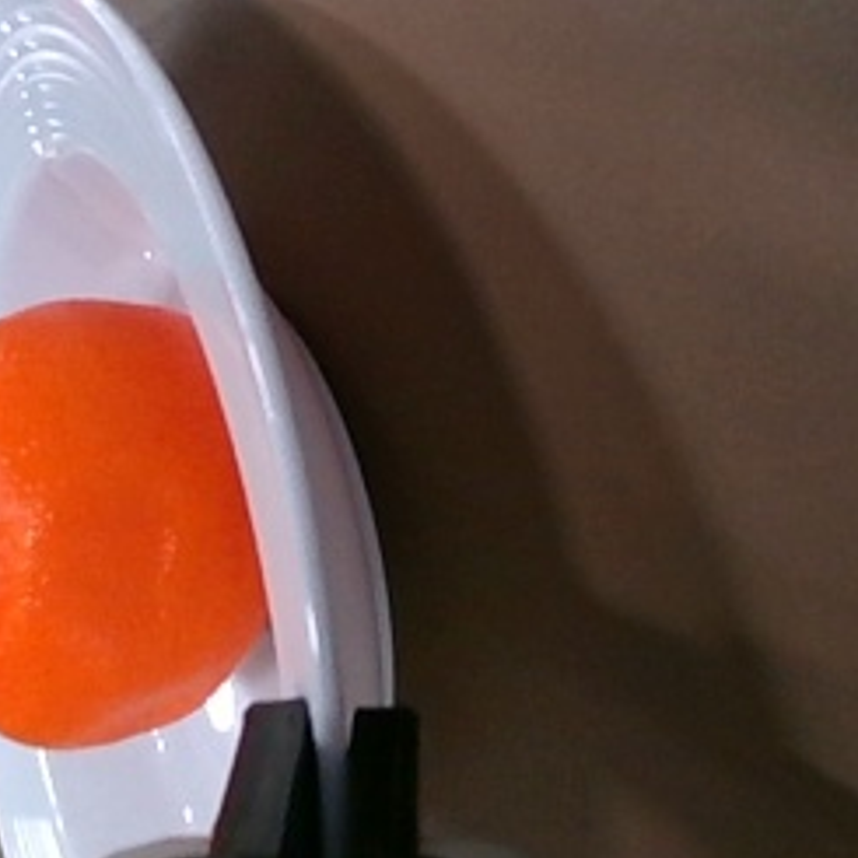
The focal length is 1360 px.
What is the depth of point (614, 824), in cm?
18.4
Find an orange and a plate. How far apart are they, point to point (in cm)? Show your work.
Orange: pixel (71, 495), depth ≈ 18.7 cm
Plate: pixel (78, 190), depth ≈ 23.2 cm
Gap in the image plane ≈ 4.6 cm
Depth gap = 23.2 − 18.7 = 4.5 cm
Total distance = √(gap in the image plane² + depth gap²) = √(4.6² + 4.5²) = 6.4 cm
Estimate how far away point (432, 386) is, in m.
0.198
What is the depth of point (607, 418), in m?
0.166
